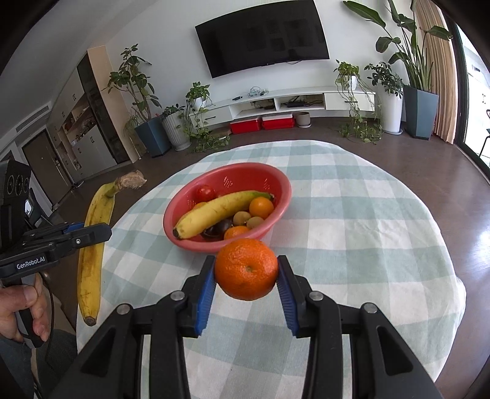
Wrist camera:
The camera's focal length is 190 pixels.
Q1. Judging by the image, how wide do you think the orange at column 245, row 265 is?
A1. Just about 37 millimetres.

Q2. What is the distance between the camera and the yellow banana at column 196, row 220?
A2. About 237 millimetres from the camera.

Q3. how far between the orange at column 245, row 265 and the red basket at column 233, row 178
A3. Just about 262 millimetres.

